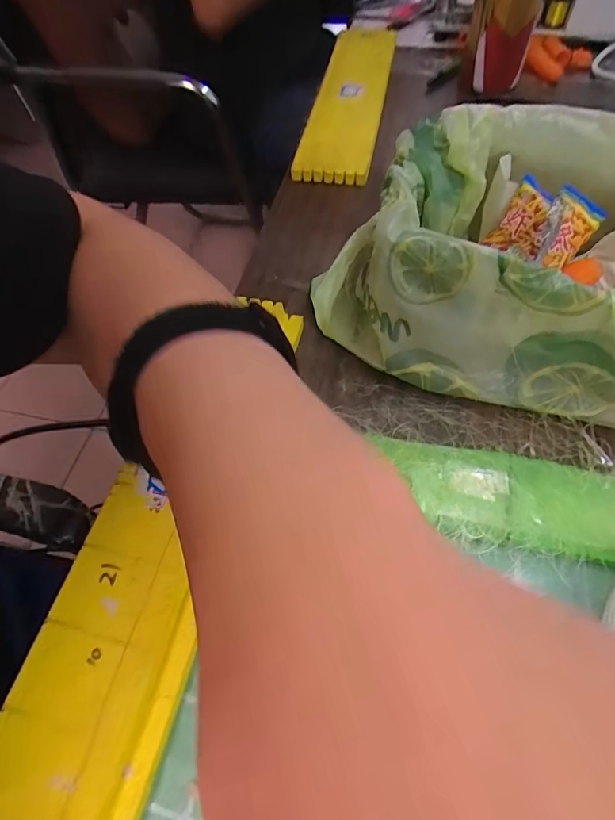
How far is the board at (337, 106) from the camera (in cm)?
58.0
